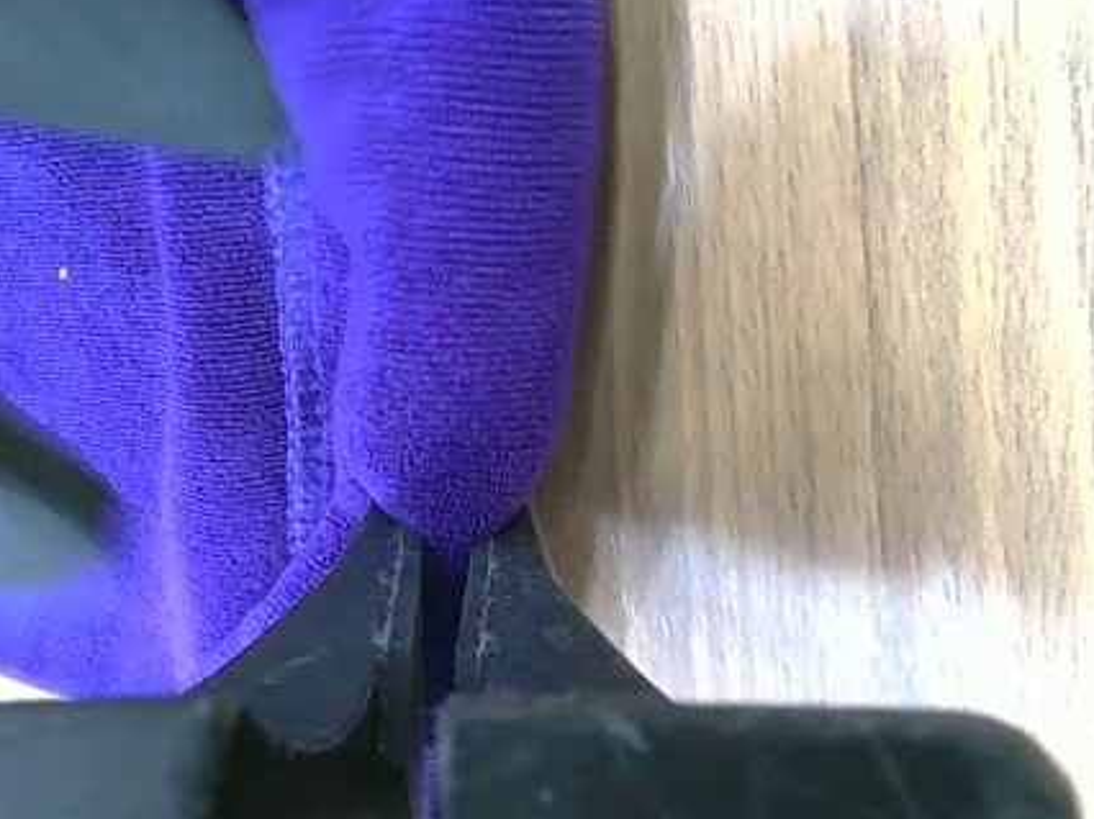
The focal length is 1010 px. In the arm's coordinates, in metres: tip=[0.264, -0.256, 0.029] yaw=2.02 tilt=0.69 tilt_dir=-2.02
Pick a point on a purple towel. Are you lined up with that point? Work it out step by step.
Purple towel: pixel (299, 340)
Going straight down, the gripper lands at: (503, 476)
Error right in the picture ≈ -0.030 m
Error up in the picture ≈ 0.022 m
Picture right, in the arm's axes = (cos(yaw), sin(yaw)) = (cos(2.02), sin(2.02)) = (-0.434, 0.901)
Picture up, in the arm's axes = (-sin(yaw), cos(yaw)) = (-0.901, -0.434)
Move = error right × picture right + error up × picture up = -0.030 × (-0.434, 0.901) + 0.022 × (-0.901, -0.434) = (-0.007, -0.037) m
New position = tip + move = (0.264, -0.256) + (-0.007, -0.037) = (0.257, -0.293) m
Length of the move = √((-0.007)² + (-0.037)²) = 0.038 m
Lined up (within 0.02 m)? 0.038 ≥ 0.02, so no
